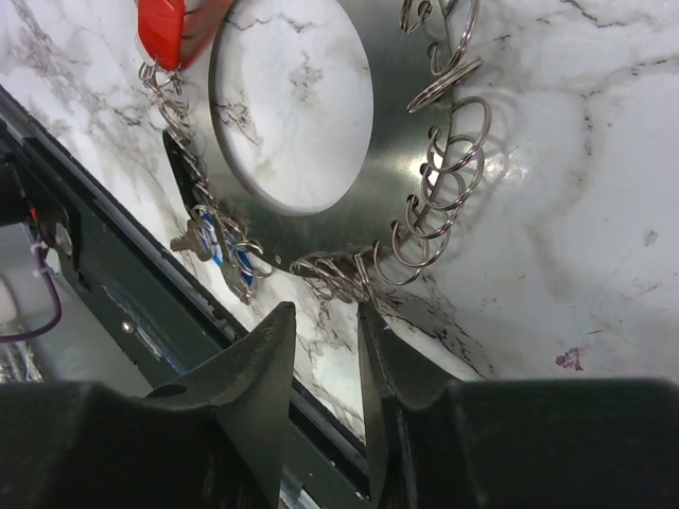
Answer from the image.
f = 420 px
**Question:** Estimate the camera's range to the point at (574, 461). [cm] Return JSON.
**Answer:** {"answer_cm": 3}

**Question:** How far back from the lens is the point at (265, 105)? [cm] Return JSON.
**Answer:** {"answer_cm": 17}

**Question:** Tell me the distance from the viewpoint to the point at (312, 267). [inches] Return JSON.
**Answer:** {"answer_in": 7}

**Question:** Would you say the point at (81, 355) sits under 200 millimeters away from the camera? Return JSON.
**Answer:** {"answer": false}

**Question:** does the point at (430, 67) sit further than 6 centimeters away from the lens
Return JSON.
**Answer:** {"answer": true}

